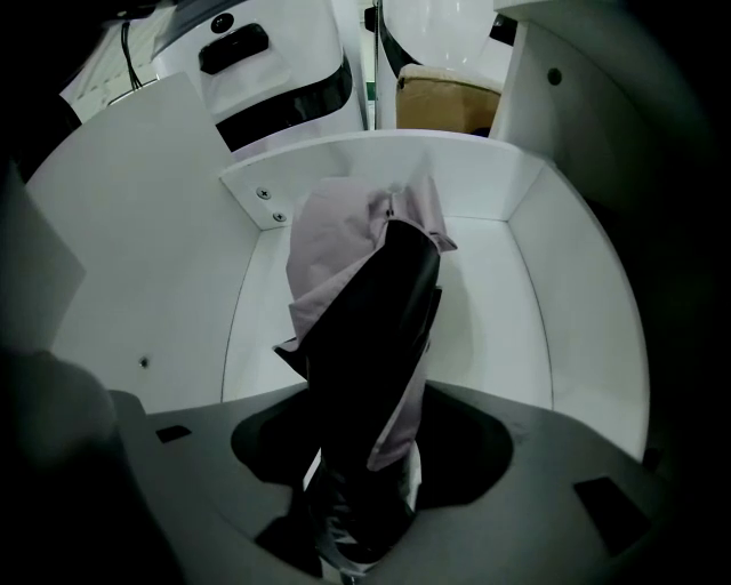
camera-to-point (237, 353) distance (centimeters): 13.0
point (454, 353) depth from viewpoint (centimeters): 11.3
point (215, 281) distance from lens (centimeters): 12.5
depth reading for point (515, 257) (centimeters): 13.4
3D dist point (458, 151) to point (264, 250) (centimeters): 20.6
point (282, 217) vs point (458, 151) nearer camera: point (458, 151)
